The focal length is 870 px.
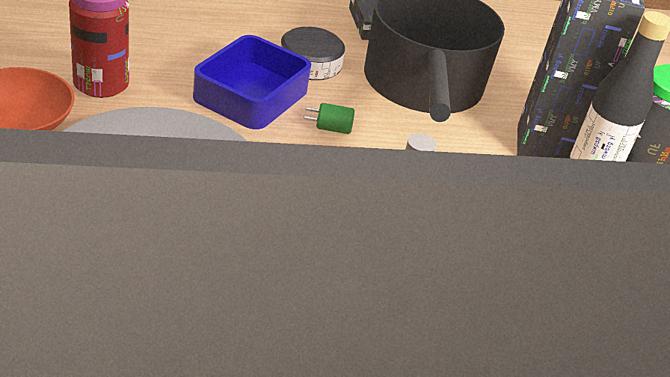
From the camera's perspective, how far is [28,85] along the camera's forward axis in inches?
39.57

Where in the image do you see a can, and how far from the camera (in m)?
(316, 50), 1.124 m

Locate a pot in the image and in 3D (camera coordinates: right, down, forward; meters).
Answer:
[411,60], at (0.094, -0.158, 1.072)

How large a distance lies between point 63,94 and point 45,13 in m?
0.22

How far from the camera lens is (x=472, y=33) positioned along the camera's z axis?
1.19 meters

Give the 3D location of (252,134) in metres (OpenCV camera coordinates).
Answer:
(-0.097, -0.064, 1.026)

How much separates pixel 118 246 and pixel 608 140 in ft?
2.40

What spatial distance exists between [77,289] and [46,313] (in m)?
0.02

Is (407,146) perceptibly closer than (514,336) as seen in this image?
No

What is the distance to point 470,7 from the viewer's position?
46.42 inches

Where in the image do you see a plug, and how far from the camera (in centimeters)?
(333, 117), 103.6 centimeters

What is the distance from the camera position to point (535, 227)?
14.43 inches

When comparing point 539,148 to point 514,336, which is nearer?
point 514,336

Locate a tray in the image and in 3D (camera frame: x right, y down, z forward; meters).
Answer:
[253,78], at (-0.105, -0.141, 1.111)

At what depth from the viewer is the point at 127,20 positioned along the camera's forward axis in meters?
0.99

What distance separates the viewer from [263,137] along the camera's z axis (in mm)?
1025

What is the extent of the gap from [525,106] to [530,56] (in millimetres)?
198

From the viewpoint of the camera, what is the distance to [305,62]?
3.577ft

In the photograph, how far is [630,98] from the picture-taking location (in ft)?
3.04

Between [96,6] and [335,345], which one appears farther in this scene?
[96,6]

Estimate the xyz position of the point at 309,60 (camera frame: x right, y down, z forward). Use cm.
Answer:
(-3.2, -16.3, 110.9)
